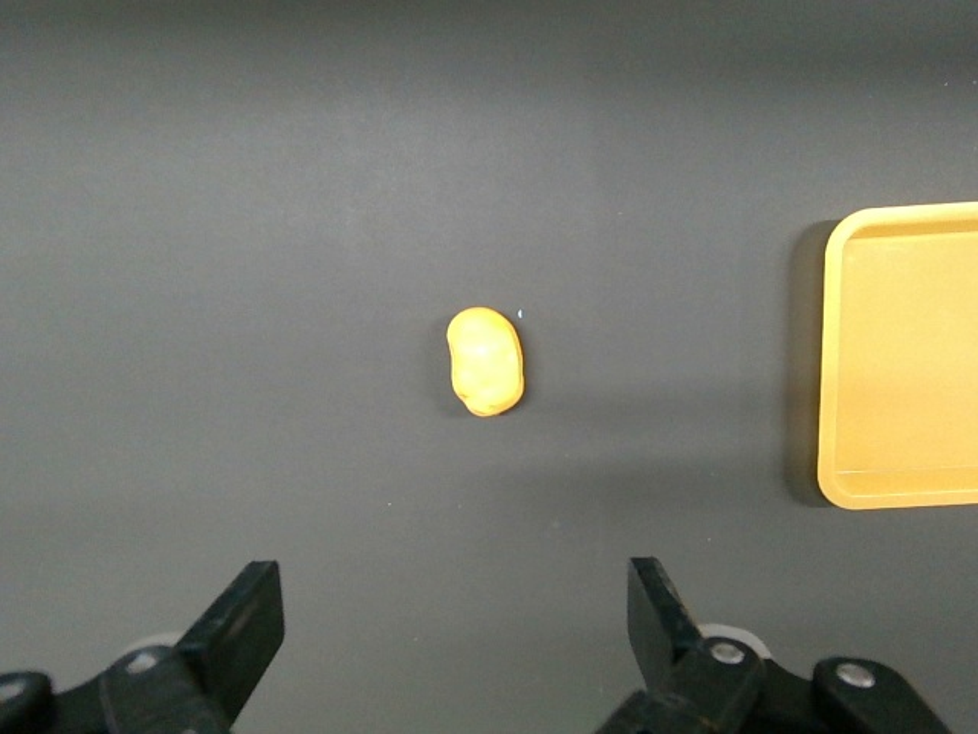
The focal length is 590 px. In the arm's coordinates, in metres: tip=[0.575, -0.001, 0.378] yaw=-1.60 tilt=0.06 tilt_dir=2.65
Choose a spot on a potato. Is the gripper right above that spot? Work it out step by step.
Potato: pixel (485, 360)
Going straight down, the gripper lands at: (493, 389)
Gap right in the picture ~ -0.007 m
Gap up in the picture ~ 0.026 m
Picture right, in the arm's axes = (cos(yaw), sin(yaw)) = (cos(-1.60), sin(-1.60)) = (-0.029, -1.000)
Picture up, in the arm's axes = (-sin(yaw), cos(yaw)) = (1.000, -0.029)
Move = gap right * picture right + gap up * picture up = -0.007 * (-0.029, -1.000) + 0.026 * (1.000, -0.029) = (0.026, 0.006) m
New position = tip + move = (0.575, -0.001) + (0.026, 0.006) = (0.601, 0.005) m
Length of the move = sqrt(0.026**2 + 0.006**2) = 0.027 m
Lined up (within 0.02 m)? 0.027 >= 0.02, so no
